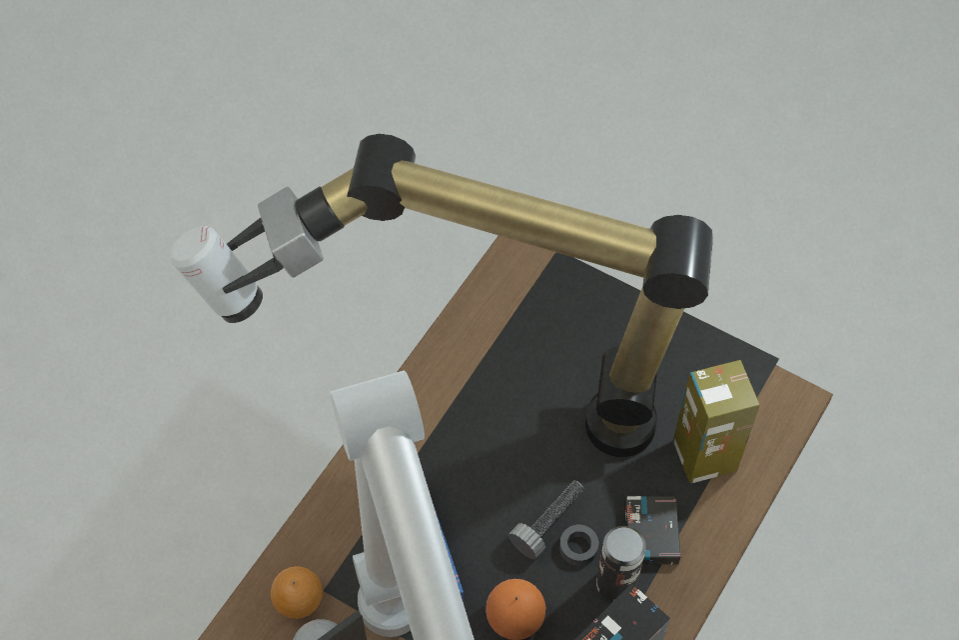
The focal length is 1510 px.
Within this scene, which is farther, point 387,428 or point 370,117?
point 370,117

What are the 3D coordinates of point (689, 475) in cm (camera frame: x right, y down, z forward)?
(28.5, 21.1, 204.9)

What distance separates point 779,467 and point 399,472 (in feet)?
2.939

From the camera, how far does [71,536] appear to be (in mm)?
2994

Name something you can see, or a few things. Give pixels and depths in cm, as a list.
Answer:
- bolt [532,534]: 197.2 cm
- box [715,421]: 190.7 cm

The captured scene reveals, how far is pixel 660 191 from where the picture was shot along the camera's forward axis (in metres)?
3.428

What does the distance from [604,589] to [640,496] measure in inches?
5.65

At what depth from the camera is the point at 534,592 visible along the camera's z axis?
6.282 feet

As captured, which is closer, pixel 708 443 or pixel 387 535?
pixel 387 535

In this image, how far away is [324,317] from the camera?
325.5 cm

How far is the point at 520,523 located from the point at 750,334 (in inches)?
54.09

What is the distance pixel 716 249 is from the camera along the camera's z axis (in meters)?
3.347

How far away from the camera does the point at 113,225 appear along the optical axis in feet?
11.083

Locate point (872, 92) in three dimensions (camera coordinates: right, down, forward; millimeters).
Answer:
(931, -538, 3577)

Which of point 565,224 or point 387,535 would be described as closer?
point 387,535

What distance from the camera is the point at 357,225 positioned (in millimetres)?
3379

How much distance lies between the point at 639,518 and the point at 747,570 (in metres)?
1.029

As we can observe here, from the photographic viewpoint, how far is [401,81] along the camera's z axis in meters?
3.593
